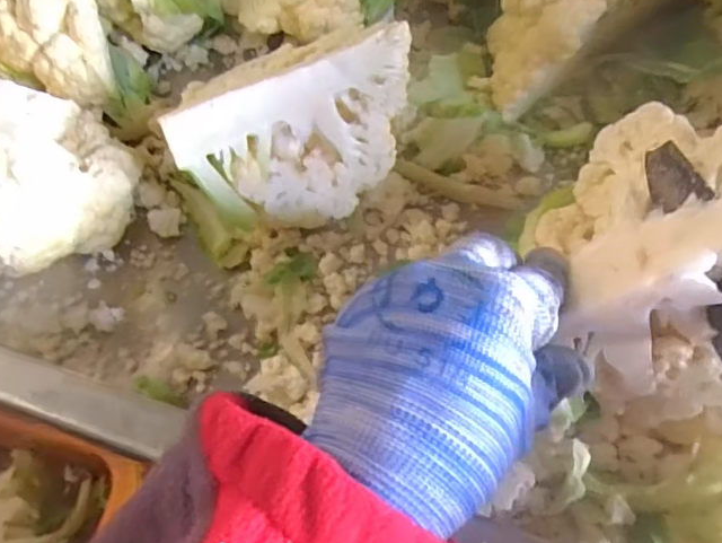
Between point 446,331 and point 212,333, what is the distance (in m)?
0.16

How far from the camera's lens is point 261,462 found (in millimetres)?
176

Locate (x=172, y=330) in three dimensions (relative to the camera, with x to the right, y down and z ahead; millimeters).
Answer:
(-93, 29, 314)

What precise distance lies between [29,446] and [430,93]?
43.3cm

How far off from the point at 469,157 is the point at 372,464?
0.21 meters

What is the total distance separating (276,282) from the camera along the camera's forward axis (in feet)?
1.02

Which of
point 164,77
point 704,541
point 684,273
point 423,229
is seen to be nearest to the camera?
point 684,273

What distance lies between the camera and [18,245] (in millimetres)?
254

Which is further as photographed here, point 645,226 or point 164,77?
point 164,77

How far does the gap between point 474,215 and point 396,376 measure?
172mm

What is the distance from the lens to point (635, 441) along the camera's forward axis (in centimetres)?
27.1

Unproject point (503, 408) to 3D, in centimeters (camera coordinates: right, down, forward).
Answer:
(4.1, 4.0, 18.5)

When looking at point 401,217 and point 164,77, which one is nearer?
point 401,217

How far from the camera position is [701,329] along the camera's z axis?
0.23 metres

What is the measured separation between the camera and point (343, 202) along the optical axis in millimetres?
313

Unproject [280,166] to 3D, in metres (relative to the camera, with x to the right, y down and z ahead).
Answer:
(-0.038, -0.049, 0.298)

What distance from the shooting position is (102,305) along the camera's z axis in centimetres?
31.8

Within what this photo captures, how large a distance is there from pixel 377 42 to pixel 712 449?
217 mm

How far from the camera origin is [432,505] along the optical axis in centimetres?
17.8

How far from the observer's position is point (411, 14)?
16.09 inches

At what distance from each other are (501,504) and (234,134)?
193mm

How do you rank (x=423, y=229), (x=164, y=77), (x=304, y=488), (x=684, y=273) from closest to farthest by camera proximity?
1. (x=304, y=488)
2. (x=684, y=273)
3. (x=423, y=229)
4. (x=164, y=77)
